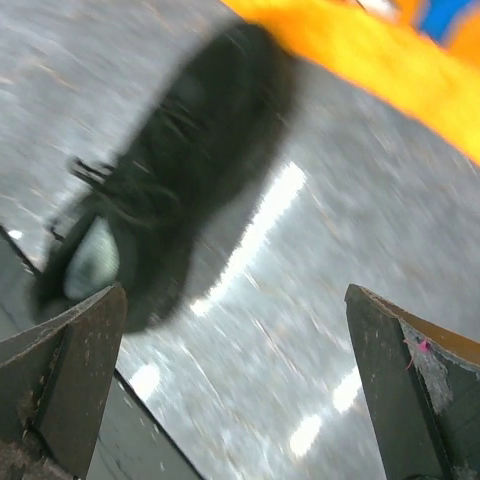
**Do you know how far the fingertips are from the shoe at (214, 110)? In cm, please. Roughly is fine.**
17 cm.

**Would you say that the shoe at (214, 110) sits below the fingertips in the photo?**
No.

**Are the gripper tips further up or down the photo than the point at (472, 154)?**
Down.

